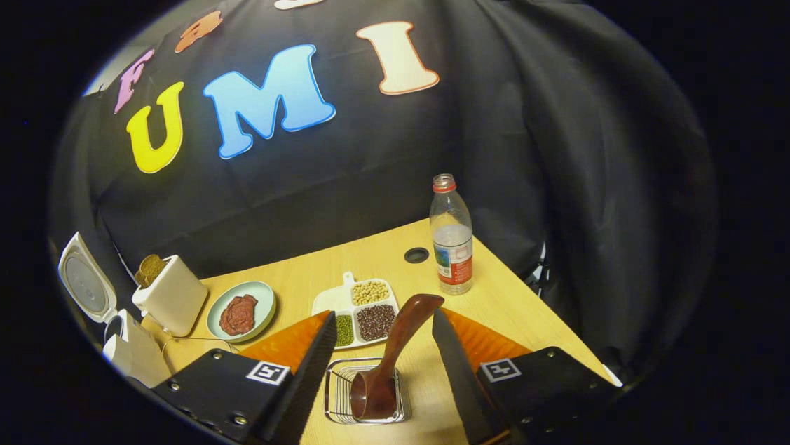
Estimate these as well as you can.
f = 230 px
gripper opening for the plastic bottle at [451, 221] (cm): 5.5
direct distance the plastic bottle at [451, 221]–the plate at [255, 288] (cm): 47.0
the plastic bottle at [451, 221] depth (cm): 28.3
